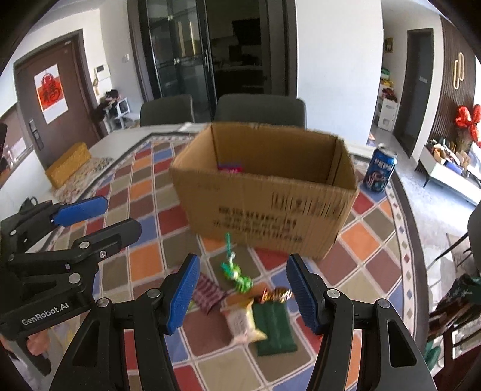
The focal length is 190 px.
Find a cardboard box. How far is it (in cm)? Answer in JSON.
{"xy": [264, 192], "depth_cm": 19.9}
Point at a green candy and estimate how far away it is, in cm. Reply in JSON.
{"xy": [236, 272], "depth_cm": 23.1}
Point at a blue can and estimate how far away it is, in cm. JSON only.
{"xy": [379, 172], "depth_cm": 32.6}
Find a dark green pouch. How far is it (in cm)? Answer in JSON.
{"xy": [275, 329], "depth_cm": 20.2}
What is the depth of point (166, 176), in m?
0.466
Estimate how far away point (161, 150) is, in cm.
58.1
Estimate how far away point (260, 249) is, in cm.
29.9
